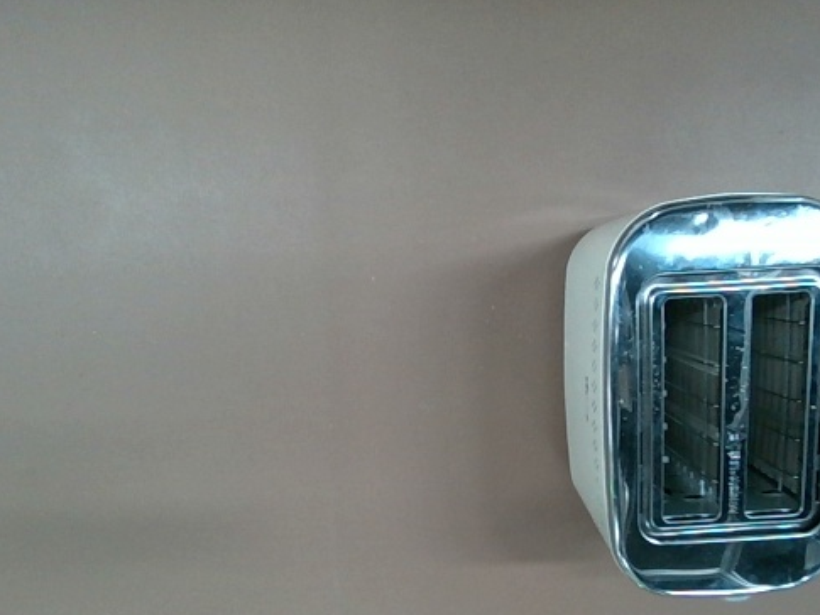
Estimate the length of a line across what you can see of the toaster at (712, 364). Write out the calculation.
Physical size ~ 24.5 cm
Edges: (712, 196), (712, 593)
Size in pixels = 593 - 196 = 397 px
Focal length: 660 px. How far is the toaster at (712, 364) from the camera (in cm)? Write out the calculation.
Depth = focal length * physical size / size in pixels = 660 * 24.5 / 397 = 40.7 cm
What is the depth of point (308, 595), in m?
0.606
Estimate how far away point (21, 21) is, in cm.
51.5
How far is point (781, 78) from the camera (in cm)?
53.0
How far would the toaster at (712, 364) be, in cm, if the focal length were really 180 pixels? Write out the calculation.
Depth = focal length * physical size / size in pixels = 180 * 24.5 / 397 = 11.1 cm
